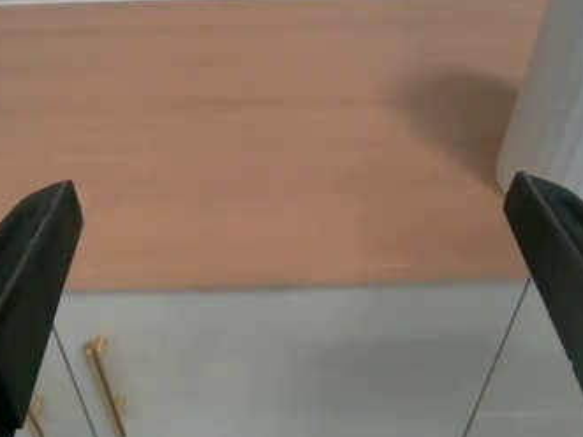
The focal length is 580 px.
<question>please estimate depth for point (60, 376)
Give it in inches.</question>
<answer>Relative to the camera, point (60, 376) sits at a depth of 20.3 in.</answer>
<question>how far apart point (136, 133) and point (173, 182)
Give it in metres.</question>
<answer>Point (136, 133) and point (173, 182) are 0.097 m apart.</answer>
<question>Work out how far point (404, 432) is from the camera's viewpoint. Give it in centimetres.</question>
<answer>Along the camera's viewing axis, point (404, 432) is 64.8 cm out.</answer>
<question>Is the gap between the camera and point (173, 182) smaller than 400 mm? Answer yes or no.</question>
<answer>No.</answer>
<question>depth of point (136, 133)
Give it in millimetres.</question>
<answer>The depth of point (136, 133) is 574 mm.</answer>
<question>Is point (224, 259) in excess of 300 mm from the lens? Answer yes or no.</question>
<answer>Yes.</answer>
